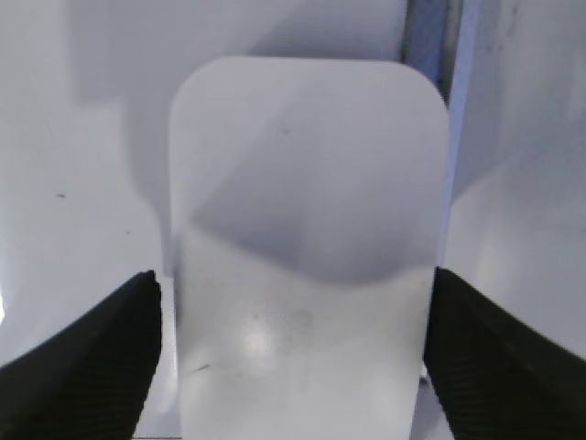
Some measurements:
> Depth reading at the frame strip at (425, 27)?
The frame strip at (425, 27) has a depth from the camera of 11.7cm.
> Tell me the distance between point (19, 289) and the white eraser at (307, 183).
Measured point to point, point (19, 289) and the white eraser at (307, 183) are 10.2cm apart.
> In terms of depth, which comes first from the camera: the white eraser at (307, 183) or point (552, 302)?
Between the white eraser at (307, 183) and point (552, 302), the one more in the foreground is the white eraser at (307, 183).
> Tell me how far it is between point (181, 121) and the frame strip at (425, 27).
The distance of point (181, 121) from the frame strip at (425, 27) is about 6.8cm.
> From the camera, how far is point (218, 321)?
The distance from the camera to point (218, 321) comes out to 10.9cm.
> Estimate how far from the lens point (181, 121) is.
In camera coordinates, point (181, 121) has a depth of 9.8cm.
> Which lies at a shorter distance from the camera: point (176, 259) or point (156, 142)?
Between point (156, 142) and point (176, 259), the nearer to the camera turns out to be point (176, 259).
